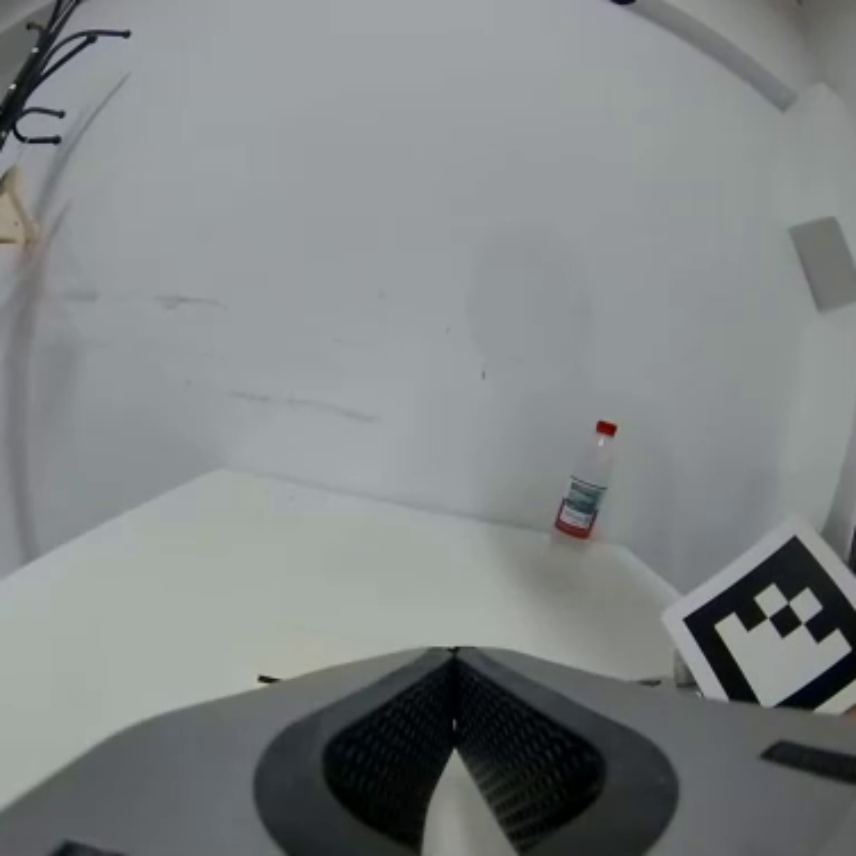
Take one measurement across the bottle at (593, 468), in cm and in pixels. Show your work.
Actual span ≈ 19.6 cm
Edges: (569, 536), (610, 425)
Span in the image = √((610 - 569)² + (536 - 425)²) = 118 px
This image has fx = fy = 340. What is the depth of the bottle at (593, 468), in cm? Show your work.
Depth = focal length · actual span / span in the image = 340 · 19.6 / 118 = 56.5 cm
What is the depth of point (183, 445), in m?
0.566
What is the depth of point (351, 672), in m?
0.083
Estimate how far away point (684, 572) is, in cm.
72.7
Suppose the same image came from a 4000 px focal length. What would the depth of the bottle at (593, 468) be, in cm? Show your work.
Depth = focal length · actual span / span in the image = 4000 · 19.6 / 118 = 664.4 cm
